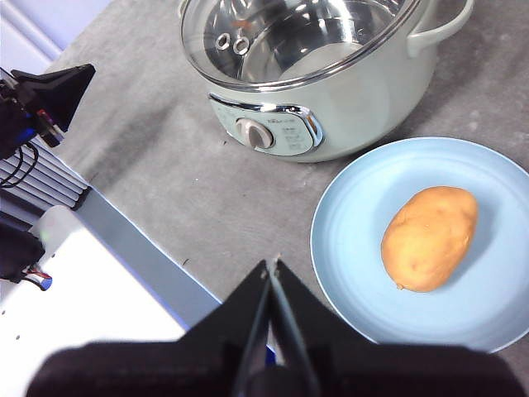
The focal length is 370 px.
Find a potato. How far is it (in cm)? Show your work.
Location: (426, 240)
Endpoints: (396, 285), (461, 188)
Apparent size = sqrt((461 - 396)**2 + (285 - 188)**2) = 117 px
True size ~ 9.4 cm
Depth = focal length * true size / apparent size = 370 * 9.4 / 117 = 29.7 cm
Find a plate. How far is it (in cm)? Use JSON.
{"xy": [478, 312], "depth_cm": 30.2}
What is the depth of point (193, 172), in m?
0.482
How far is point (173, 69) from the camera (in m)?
0.591
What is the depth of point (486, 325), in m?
0.294
